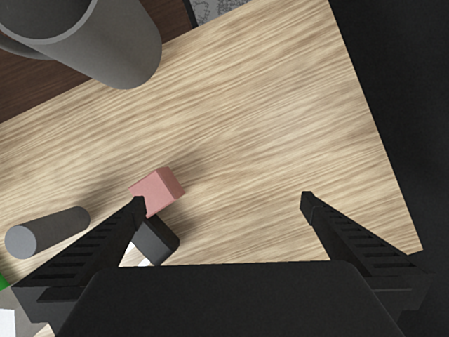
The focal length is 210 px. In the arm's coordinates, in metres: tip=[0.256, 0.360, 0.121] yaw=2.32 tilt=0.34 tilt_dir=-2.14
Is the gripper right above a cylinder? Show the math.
Cylinder: at (45, 232)
Going straight down, the gripper lands at: (228, 188)
Error right in the image ≈ -0.145 m
Error up in the image ≈ -0.025 m
Image right, in the arm's axes = (cos(yaw), sin(yaw)) = (cos(2.32), sin(2.32)) = (-0.681, 0.732)
Image up, in the arm's axes = (-sin(yaw), cos(yaw)) = (-0.732, -0.681)
Move = error right · image right + error up · image up = -0.145 · (-0.681, 0.732) + (-0.025) · (-0.732, -0.681) = (0.117, -0.089) m
Goal = tip + move = (0.256, 0.360) + (0.117, -0.089) = (0.373, 0.271) m
Length of the move = √(0.117² + (-0.089)²) = 0.147 m
Lined up (within 0.02 m)? 0.147 ≥ 0.02, so no
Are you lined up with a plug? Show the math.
Plug: at (154, 241)
Going straight down, the gripper lands at: (228, 188)
Error right in the image ≈ -0.066 m
Error up in the image ≈ -0.043 m
Image right, in the arm's axes = (cos(yaw), sin(yaw)) = (cos(2.32), sin(2.32)) = (-0.681, 0.732)
Image up, in the arm's axes = (-sin(yaw), cos(yaw)) = (-0.732, -0.681)
Move = error right · image right + error up · image up = -0.066 · (-0.681, 0.732) + (-0.043) · (-0.732, -0.681) = (0.076, -0.019) m
Goal = tip + move = (0.256, 0.360) + (0.076, -0.019) = (0.332, 0.341) m
Length of the move = √(0.076² + (-0.019)²) = 0.078 m
Lined up (within 0.02 m)? 0.078 ≥ 0.02, so no
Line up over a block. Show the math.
Block: at (158, 189)
Going straight down, the gripper lands at: (228, 188)
Error right in the image ≈ -0.057 m
Error up in the image ≈ 0.005 m
Image right, in the arm's axes = (cos(yaw), sin(yaw)) = (cos(2.32), sin(2.32)) = (-0.681, 0.732)
Image up, in the arm's axes = (-sin(yaw), cos(yaw)) = (-0.732, -0.681)
Move = error right · image right + error up · image up = -0.057 · (-0.681, 0.732) + 0.005 · (-0.732, -0.681) = (0.035, -0.045) m
Goal = tip + move = (0.256, 0.360) + (0.035, -0.045) = (0.291, 0.315) m
Length of the move = √(0.035² + (-0.045)²) = 0.057 m
Lined up already (within 0.02 m)? 0.057 ≥ 0.02, so no
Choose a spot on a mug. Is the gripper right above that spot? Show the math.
Mug: at (92, 43)
Going straight down, the gripper lands at: (228, 188)
Error right in the image ≈ -0.077 m
Error up in the image ≈ 0.105 m
Image right, in the arm's axes = (cos(yaw), sin(yaw)) = (cos(2.32), sin(2.32)) = (-0.681, 0.732)
Image up, in the arm's axes = (-sin(yaw), cos(yaw)) = (-0.732, -0.681)
Move = error right · image right + error up · image up = -0.077 · (-0.681, 0.732) + 0.105 · (-0.732, -0.681) = (-0.024, -0.128) m
Goal = tip + move = (0.256, 0.360) + (-0.024, -0.128) = (0.232, 0.232) m
Length of the move = √((-0.024)² + (-0.128)²) = 0.130 m
Lined up (within 0.02 m)? 0.130 ≥ 0.02, so no
